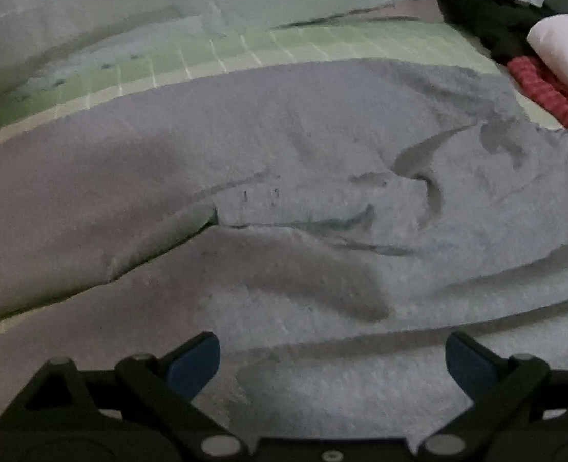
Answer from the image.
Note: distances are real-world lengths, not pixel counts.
Between the spot at pixel (230, 185) and the spot at pixel (453, 89), how far is it? Answer: Somewhere around 0.253 meters.
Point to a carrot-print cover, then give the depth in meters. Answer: There isn't a carrot-print cover in this view.
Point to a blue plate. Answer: I don't see a blue plate.
Locate a red checked garment and estimate the distance from the camera (meters). Answer: (563, 105), 0.342 meters
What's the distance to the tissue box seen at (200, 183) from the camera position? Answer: No tissue box in view, so I can't say.
